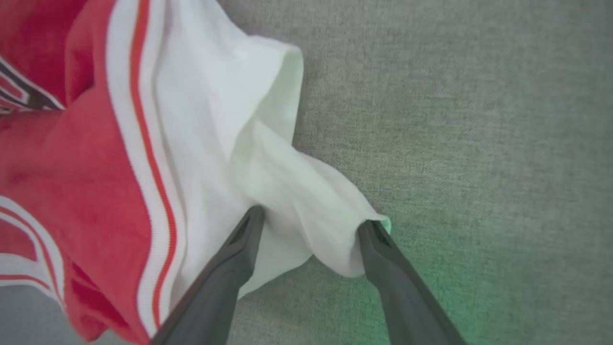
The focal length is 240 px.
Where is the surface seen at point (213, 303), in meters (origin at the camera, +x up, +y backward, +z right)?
(-0.037, -0.066, -0.026)

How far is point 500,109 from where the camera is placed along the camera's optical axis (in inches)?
3.52

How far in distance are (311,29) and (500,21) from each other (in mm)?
77

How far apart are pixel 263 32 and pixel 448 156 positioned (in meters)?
0.096

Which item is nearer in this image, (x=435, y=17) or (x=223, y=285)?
(x=223, y=285)

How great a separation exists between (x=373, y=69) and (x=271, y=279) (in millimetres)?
99

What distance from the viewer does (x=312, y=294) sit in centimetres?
10.0

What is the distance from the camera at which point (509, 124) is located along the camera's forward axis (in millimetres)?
89

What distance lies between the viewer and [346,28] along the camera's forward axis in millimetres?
101

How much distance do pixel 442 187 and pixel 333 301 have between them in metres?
0.064

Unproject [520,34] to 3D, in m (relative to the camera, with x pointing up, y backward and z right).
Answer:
(0.055, -0.090, 0.085)

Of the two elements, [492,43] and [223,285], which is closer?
[223,285]

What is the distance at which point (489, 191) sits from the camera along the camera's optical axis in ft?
0.292

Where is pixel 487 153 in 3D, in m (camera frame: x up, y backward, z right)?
(0.007, -0.090, 0.069)

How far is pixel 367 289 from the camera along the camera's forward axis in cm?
9.7

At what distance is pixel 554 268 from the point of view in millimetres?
84

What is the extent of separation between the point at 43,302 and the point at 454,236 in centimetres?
21.9

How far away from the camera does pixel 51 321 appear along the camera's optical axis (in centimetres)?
12.8

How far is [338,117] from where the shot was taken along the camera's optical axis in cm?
9.9

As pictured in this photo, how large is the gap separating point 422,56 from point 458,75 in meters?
0.016
